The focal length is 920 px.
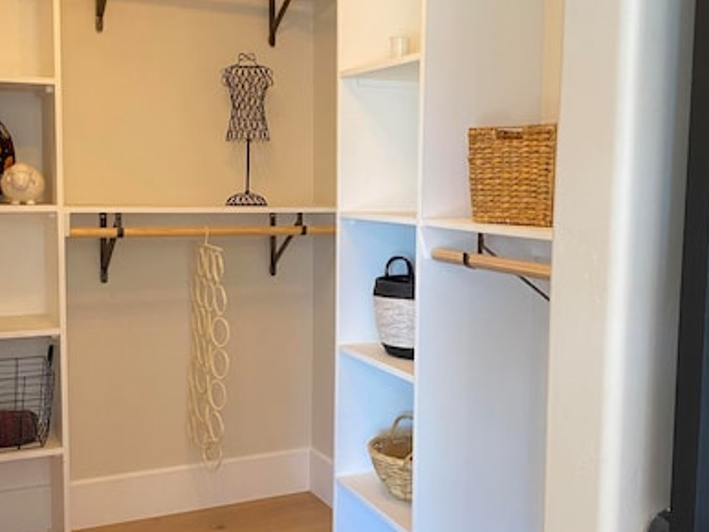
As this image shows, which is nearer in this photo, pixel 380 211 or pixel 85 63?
pixel 380 211

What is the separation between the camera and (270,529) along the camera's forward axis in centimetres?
337

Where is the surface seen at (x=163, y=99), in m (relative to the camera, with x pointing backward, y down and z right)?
(-3.39, -0.61, -0.70)

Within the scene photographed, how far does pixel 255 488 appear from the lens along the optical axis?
12.1ft

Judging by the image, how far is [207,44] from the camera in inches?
135

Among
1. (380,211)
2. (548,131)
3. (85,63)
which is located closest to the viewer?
(548,131)

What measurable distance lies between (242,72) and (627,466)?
267 centimetres

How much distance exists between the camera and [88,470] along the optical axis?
11.2 ft

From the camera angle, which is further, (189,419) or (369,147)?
(189,419)

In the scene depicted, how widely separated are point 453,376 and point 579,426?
1.24m

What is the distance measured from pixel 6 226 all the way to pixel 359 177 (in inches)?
52.5

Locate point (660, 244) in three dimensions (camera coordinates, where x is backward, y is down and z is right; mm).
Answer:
(-1032, -24, 349)

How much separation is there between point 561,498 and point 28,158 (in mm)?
2576

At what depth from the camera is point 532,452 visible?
8.00 ft

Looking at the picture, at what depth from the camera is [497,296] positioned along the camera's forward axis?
2.35 metres

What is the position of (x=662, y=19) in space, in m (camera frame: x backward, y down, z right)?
(-0.99, -0.27, 0.34)

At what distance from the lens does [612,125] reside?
100 cm

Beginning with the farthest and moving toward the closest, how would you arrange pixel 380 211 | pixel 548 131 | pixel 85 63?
pixel 85 63 → pixel 380 211 → pixel 548 131

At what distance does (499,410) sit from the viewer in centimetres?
238

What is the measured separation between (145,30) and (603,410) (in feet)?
8.93

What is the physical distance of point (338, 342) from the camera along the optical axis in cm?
269

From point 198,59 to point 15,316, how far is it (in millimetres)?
1133

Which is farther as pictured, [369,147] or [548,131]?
[369,147]
